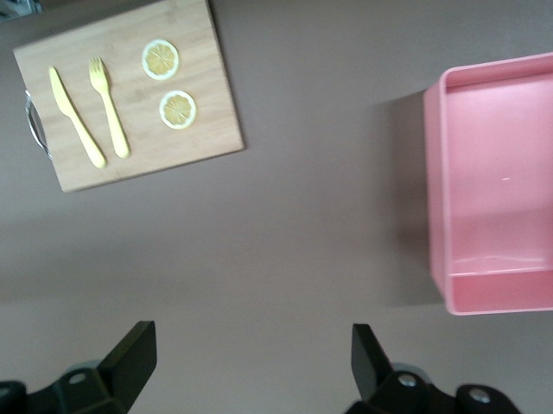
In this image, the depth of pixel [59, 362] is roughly 26.6 in.
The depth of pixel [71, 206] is 23.6 in.
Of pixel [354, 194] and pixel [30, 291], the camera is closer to pixel [354, 194].
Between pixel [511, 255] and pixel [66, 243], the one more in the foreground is pixel [511, 255].
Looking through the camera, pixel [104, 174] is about 22.3 in away.
